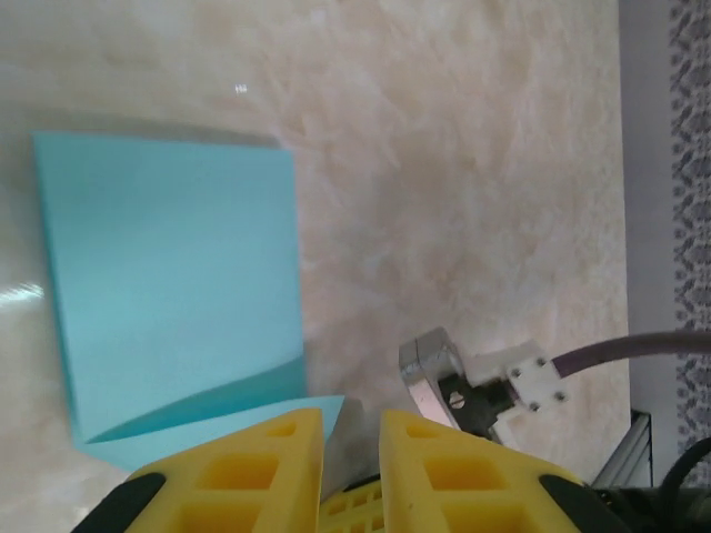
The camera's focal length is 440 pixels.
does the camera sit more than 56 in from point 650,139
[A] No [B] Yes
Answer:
A
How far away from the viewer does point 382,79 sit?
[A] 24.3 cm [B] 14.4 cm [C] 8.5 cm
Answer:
A
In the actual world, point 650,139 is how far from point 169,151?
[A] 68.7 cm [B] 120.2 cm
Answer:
A
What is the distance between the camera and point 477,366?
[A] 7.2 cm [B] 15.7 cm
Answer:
B
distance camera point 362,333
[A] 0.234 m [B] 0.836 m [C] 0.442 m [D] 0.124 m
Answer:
A
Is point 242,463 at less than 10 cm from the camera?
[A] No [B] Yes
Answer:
B
